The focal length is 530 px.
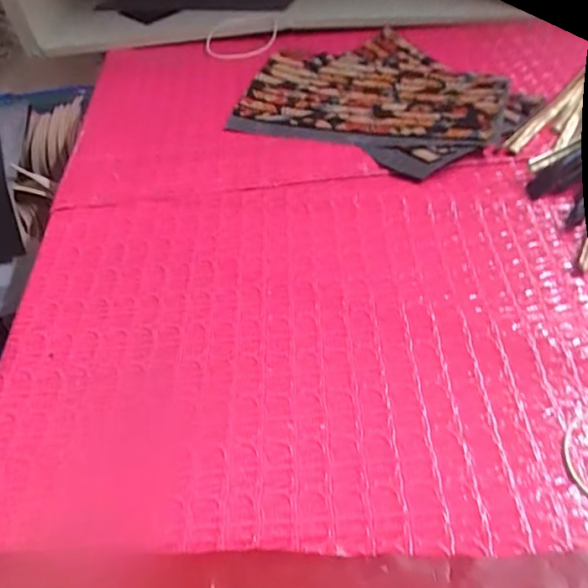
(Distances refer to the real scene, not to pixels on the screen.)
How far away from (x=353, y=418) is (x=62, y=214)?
0.915 feet

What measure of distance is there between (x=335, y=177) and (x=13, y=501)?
0.945 feet

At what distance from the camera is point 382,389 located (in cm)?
27.9

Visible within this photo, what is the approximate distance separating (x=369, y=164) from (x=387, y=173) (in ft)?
0.055

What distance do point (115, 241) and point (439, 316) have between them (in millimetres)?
231

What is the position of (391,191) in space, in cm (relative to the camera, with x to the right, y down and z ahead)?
(7.0, -7.4, 38.3)

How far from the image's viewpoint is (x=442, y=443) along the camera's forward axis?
0.258 metres

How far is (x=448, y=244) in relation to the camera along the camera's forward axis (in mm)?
346

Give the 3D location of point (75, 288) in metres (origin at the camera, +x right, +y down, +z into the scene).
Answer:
(-0.146, -0.004, 0.354)

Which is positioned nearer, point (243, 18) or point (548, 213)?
point (548, 213)

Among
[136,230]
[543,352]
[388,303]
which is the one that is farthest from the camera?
[136,230]

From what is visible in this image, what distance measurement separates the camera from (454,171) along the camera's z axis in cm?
38.2

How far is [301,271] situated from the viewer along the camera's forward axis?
1.109ft

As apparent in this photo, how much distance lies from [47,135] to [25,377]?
477 millimetres

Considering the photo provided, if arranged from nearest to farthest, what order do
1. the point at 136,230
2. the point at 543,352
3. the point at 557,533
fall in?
the point at 557,533 < the point at 543,352 < the point at 136,230

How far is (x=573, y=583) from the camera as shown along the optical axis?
0.196 meters

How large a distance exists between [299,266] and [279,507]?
0.152 metres

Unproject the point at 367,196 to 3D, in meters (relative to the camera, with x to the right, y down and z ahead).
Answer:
(0.053, -0.070, 0.380)

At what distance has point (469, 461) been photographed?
25.0 centimetres

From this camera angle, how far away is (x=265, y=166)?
16.24 inches

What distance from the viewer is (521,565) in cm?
20.2

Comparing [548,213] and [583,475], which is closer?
[583,475]
